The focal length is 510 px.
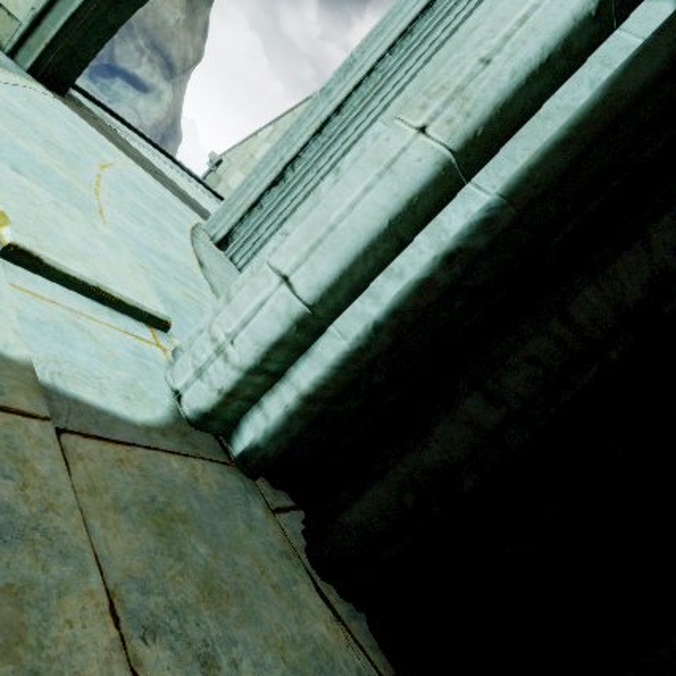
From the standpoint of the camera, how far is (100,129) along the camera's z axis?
5.77 metres

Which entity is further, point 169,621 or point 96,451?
point 96,451

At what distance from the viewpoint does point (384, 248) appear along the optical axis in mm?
1747

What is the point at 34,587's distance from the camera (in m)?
0.81

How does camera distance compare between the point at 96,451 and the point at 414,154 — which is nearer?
the point at 96,451

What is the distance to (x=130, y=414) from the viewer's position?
153 cm

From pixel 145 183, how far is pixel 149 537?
15.7 feet

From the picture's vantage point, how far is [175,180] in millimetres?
7492

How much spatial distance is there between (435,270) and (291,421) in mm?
700

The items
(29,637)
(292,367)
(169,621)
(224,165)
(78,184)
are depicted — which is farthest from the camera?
(224,165)

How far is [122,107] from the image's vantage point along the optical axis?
41.4 meters

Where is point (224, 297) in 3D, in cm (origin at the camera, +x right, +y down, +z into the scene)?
(-48, -17, 210)

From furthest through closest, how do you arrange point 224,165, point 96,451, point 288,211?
point 224,165, point 288,211, point 96,451

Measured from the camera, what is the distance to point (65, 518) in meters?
0.98

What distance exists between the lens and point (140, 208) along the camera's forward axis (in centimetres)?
401

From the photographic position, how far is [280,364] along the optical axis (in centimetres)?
182

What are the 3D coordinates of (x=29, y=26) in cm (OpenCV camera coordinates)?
(-303, -306, 479)

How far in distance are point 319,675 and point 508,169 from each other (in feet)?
5.23

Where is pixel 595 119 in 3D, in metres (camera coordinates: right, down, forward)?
(0.76, -0.65, 1.62)

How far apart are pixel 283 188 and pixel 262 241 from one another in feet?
1.95

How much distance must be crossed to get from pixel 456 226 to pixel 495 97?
15.4 inches

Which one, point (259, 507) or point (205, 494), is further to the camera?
point (259, 507)

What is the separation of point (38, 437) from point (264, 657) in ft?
2.39
